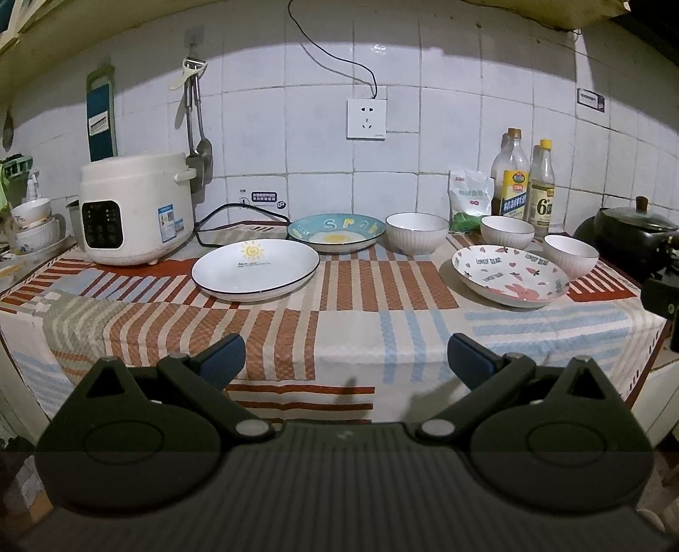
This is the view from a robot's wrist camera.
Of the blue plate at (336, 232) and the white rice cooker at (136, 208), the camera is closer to the white rice cooker.
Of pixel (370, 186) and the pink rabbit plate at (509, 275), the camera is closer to the pink rabbit plate at (509, 275).
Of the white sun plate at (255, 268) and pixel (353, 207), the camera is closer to the white sun plate at (255, 268).
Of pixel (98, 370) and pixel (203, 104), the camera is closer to pixel (98, 370).
